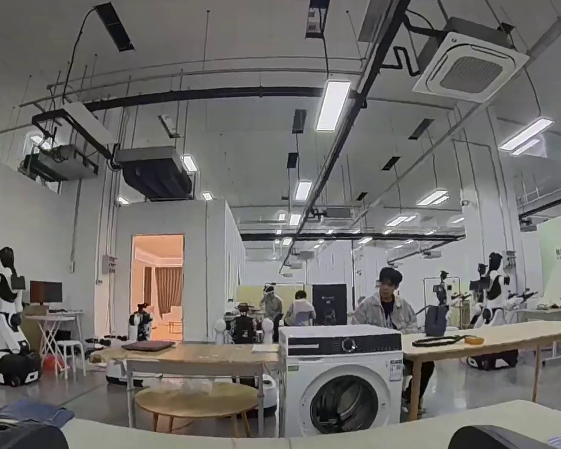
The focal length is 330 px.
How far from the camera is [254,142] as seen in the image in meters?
8.705

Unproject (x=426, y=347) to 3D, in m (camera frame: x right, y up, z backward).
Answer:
(0.813, -0.648, -1.615)

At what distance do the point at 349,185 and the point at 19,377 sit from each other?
32.493 ft

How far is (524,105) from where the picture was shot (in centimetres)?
632.0

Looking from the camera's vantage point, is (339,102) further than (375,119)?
No

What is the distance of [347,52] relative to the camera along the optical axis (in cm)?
553.3

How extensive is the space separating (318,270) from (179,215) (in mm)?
4092

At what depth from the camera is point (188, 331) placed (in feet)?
19.769

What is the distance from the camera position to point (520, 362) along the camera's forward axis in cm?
372.5

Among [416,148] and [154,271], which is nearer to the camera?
[154,271]

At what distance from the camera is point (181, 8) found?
4.308 m

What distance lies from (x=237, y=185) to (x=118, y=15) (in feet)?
19.954

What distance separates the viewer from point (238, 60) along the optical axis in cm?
562.8

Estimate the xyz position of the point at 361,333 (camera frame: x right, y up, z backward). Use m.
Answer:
(0.403, -0.527, -1.534)

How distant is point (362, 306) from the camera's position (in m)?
2.887

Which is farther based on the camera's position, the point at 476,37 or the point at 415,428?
the point at 476,37

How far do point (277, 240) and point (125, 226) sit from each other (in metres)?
4.163

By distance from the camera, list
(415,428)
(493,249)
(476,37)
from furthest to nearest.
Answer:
(493,249), (476,37), (415,428)

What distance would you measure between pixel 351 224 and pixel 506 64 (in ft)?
22.725

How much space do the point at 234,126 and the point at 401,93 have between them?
3997mm

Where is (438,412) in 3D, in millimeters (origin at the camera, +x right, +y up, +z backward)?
(1468, -1631, -2446)

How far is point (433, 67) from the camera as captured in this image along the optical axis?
119.58 inches

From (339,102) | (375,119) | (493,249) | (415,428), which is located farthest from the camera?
(375,119)
